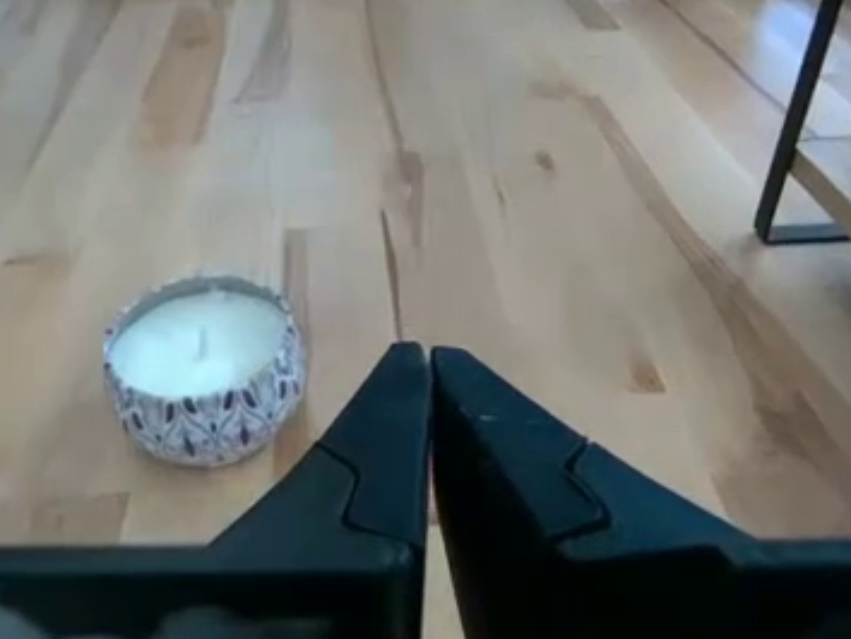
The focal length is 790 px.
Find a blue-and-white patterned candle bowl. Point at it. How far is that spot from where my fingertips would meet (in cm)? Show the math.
Where the fingertips would meet: pixel (444, 386), depth ≈ 10.9 cm
Blue-and-white patterned candle bowl: pixel (205, 342), depth ≈ 25.2 cm
Ahead = object depth - fingertip depth = 25.2 - 10.9 = 14.3 cm
Right of the fingertips ≈ -6.3 cm
Down from the fingertips ≈ 1.0 cm
Total distance = sqrt(ahead^2 + right^2 + down^2) = sqrt(14.3^2 + (-6.3)^2 + 1.0^2) = 15.7 cm
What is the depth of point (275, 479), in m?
0.243
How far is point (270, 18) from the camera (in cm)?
56.2
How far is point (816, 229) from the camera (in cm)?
33.2
